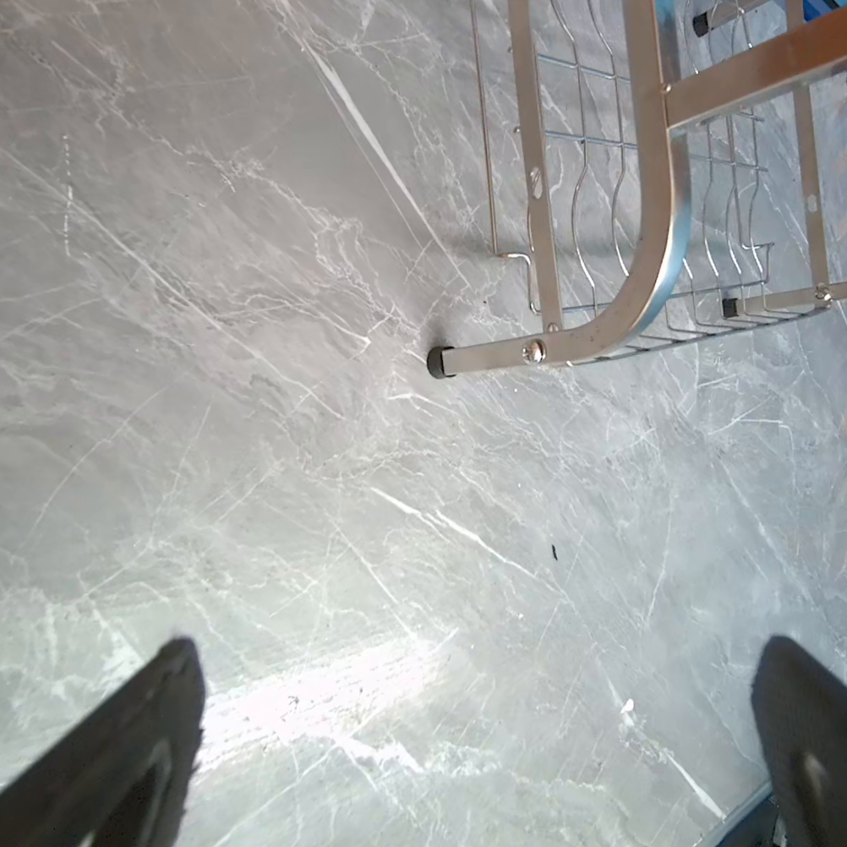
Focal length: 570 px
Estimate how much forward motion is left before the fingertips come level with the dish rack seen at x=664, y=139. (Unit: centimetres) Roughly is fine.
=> 13 cm ahead.
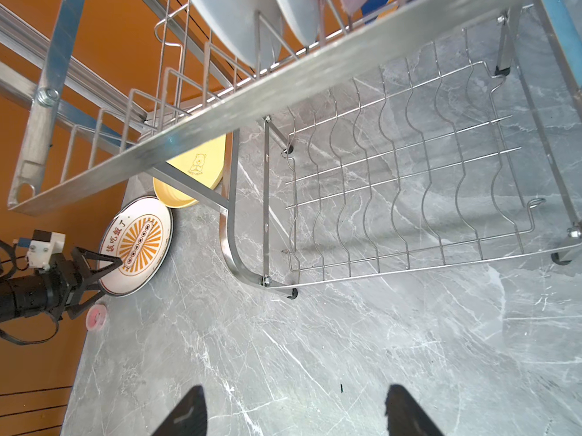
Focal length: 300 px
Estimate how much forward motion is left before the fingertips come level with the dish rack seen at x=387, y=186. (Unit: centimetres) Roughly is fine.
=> 33 cm ahead.
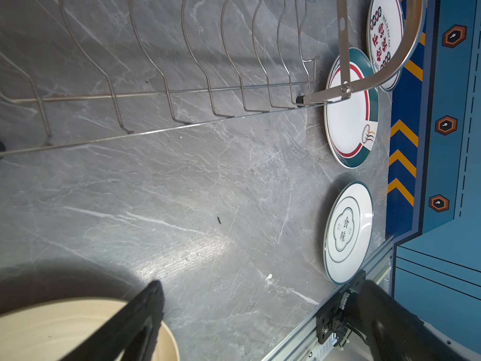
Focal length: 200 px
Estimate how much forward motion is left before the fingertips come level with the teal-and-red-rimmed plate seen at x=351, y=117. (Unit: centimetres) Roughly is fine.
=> 35 cm ahead.
